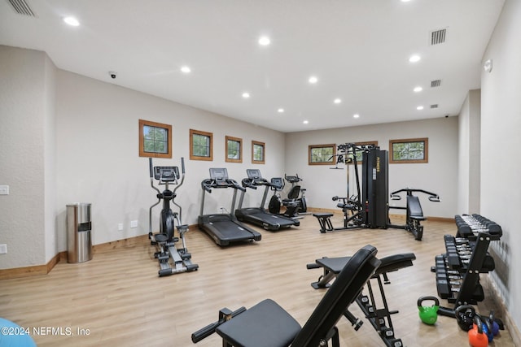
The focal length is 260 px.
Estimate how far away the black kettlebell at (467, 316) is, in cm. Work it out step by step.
Endpoints: (465, 304), (465, 330)
Actual size ≈ 22.4 cm
Apparent size = 330 - 304 = 26 px
Distance from the camera = focal length · actual size / apparent size = 260 · 22.4 / 26 = 224.0 cm
